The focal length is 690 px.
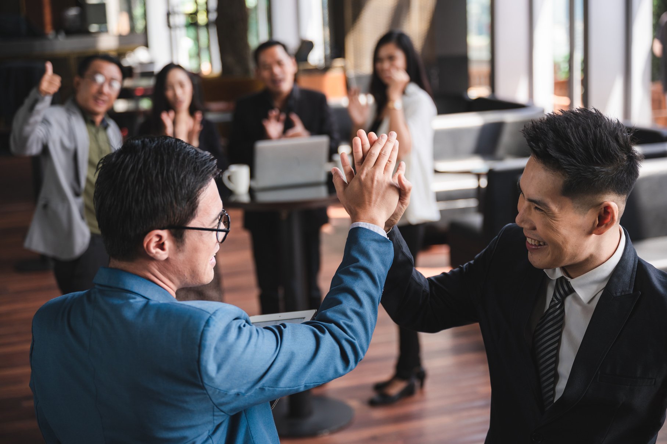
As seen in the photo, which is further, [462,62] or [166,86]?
[462,62]

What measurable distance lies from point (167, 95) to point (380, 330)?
1773 millimetres

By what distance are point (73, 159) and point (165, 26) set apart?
51.0 feet

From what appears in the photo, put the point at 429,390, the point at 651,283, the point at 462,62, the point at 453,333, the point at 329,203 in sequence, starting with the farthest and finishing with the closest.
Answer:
the point at 462,62 > the point at 453,333 > the point at 429,390 > the point at 329,203 > the point at 651,283

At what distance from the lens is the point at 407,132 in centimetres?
291

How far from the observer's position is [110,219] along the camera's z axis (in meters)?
1.08

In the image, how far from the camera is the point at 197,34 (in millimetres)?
15578

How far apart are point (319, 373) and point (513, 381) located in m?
0.53

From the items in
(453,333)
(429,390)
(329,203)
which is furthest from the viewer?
(453,333)

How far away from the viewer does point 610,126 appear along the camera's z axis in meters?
1.31

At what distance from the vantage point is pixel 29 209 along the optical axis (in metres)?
7.29

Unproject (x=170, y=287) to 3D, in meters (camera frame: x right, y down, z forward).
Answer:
(-0.27, 0.11, 1.14)

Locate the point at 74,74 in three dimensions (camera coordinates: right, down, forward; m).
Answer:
(-3.45, -1.96, 9.21)

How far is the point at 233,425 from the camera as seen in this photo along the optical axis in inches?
43.7

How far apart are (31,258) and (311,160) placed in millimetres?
3546

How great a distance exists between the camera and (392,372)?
344cm

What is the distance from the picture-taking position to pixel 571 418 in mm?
1306

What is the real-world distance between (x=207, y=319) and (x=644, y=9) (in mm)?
5718

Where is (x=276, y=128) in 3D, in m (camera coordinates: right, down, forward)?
(-0.26, -0.43, 3.20)

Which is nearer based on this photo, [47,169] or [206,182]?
[206,182]

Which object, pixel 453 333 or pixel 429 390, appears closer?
pixel 429 390

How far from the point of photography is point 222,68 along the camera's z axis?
29.9 ft

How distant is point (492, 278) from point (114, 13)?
59.3ft
